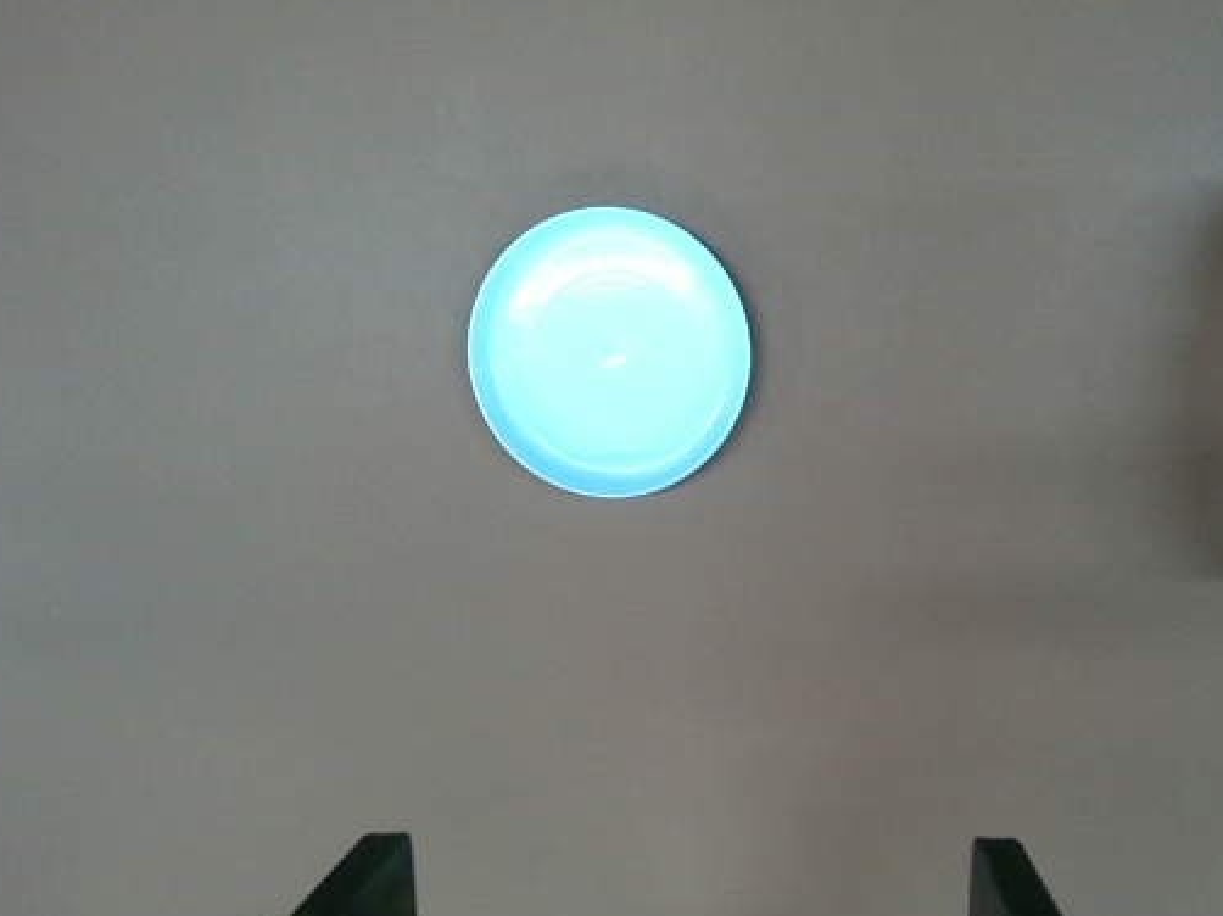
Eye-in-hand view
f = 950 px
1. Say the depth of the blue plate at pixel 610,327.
approx. 0.619 meters
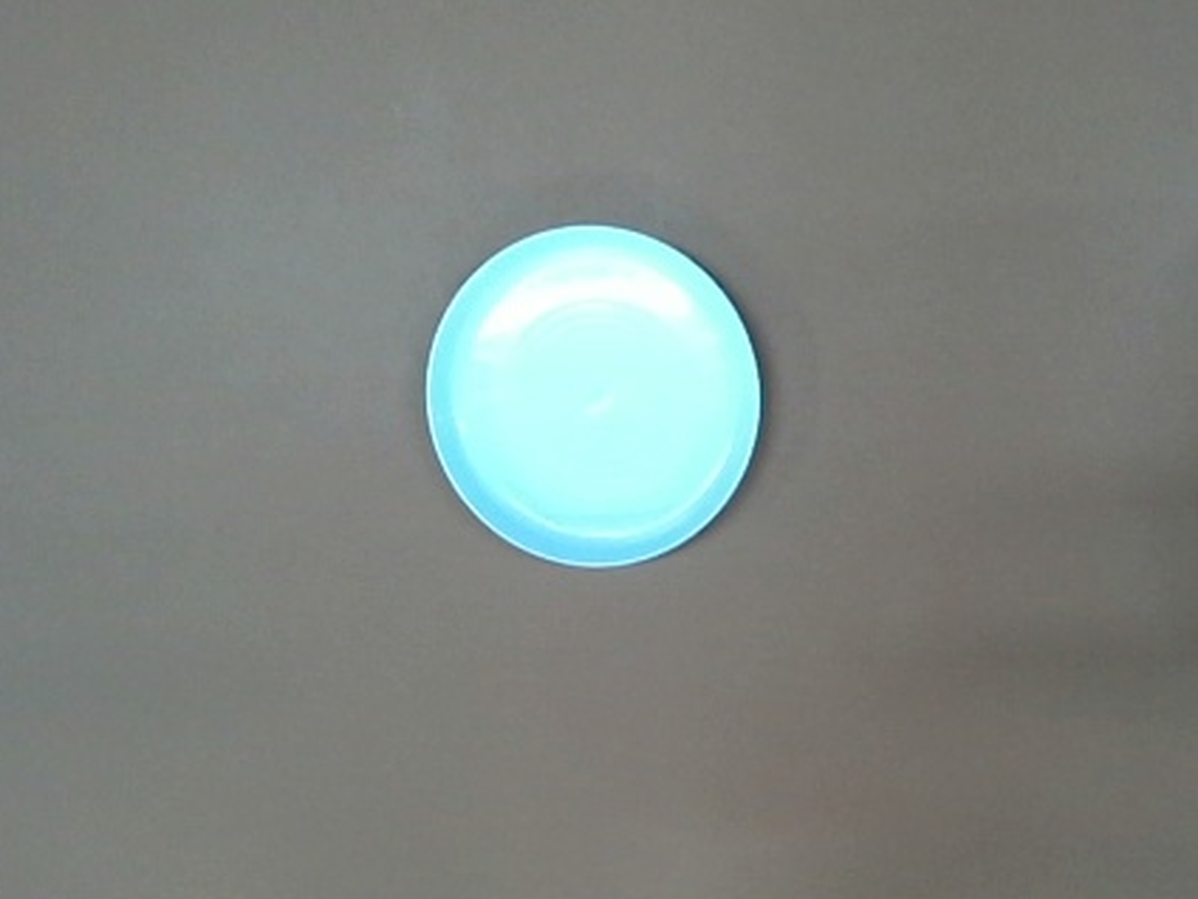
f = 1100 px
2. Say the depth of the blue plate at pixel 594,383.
approx. 0.611 meters
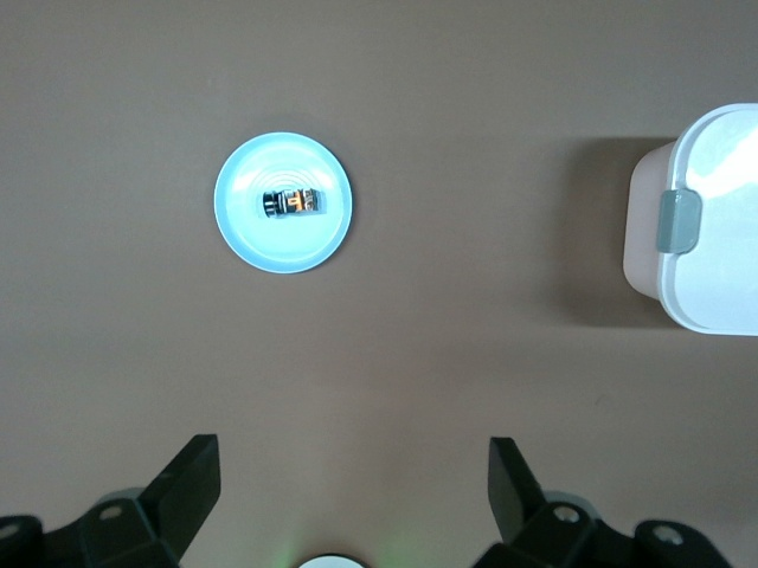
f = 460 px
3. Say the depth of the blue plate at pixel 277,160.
approx. 0.614 meters
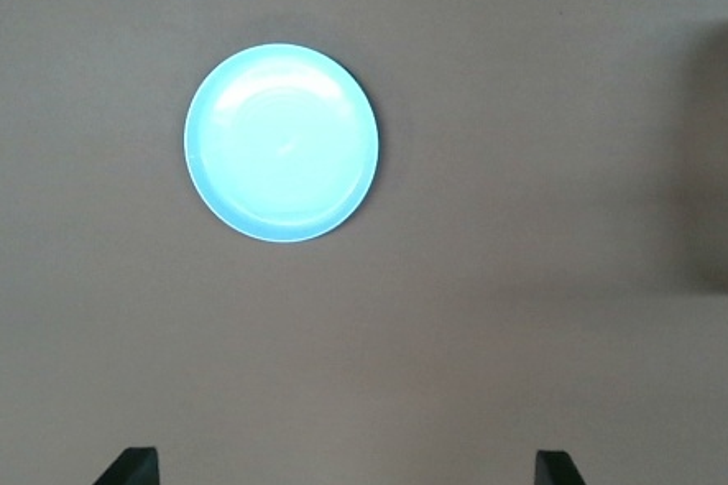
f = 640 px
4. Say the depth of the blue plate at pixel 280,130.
approx. 0.611 meters
